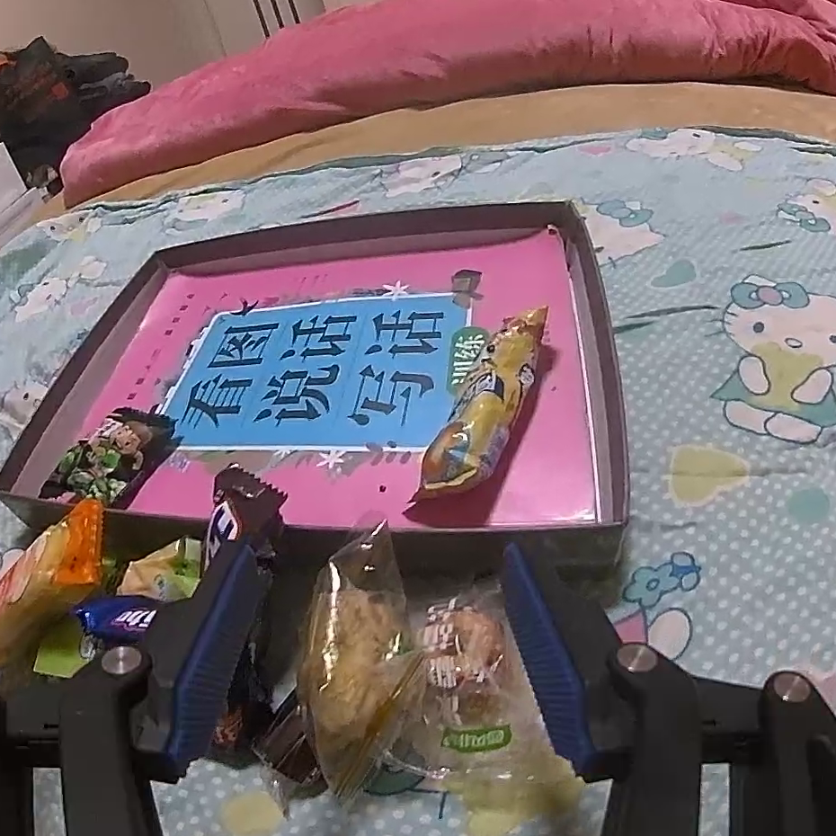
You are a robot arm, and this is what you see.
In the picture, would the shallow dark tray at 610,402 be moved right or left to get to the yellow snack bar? Left
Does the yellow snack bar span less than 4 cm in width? Yes
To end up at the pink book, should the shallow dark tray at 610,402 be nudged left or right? Left
